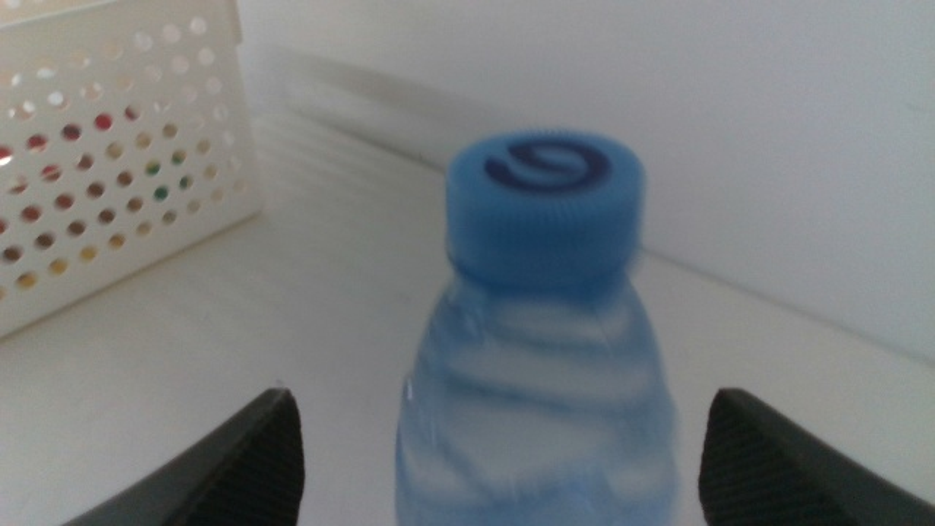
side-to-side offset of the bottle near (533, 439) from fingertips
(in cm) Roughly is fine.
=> right: 2
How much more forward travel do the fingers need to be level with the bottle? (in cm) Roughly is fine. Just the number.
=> 13
